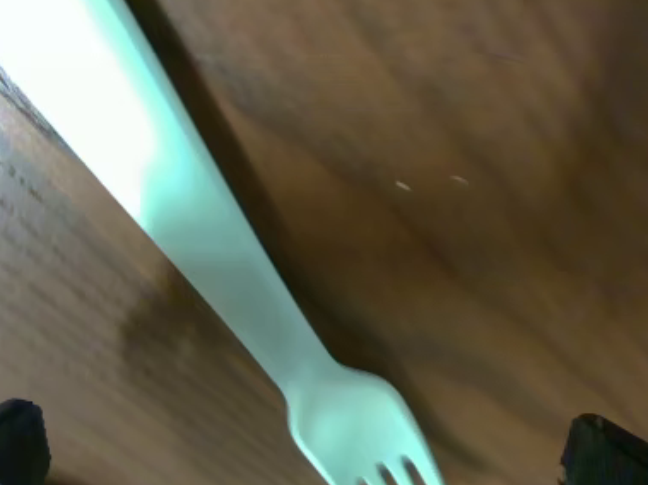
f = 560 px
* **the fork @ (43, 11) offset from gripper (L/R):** 4.1 cm to the left
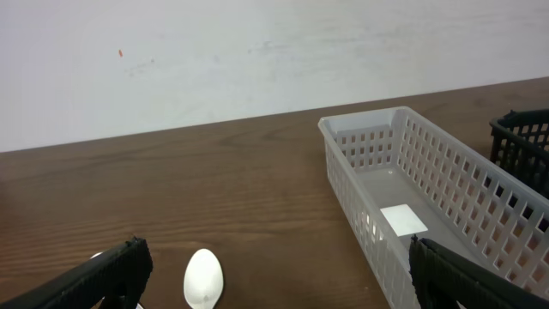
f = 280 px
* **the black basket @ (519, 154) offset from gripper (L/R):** 28.3 cm to the right
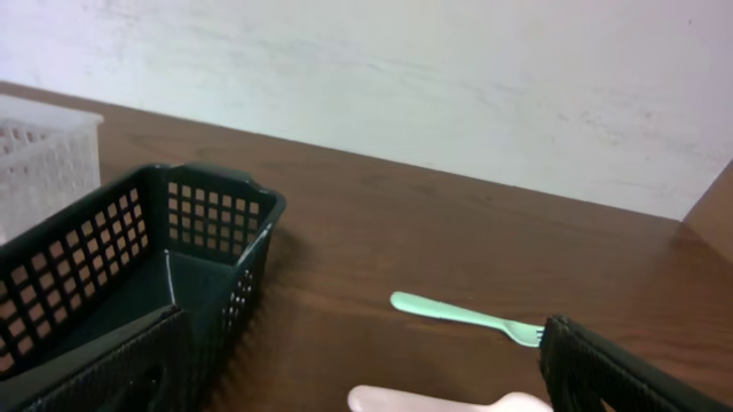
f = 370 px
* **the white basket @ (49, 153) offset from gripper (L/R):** 25.8 cm to the left
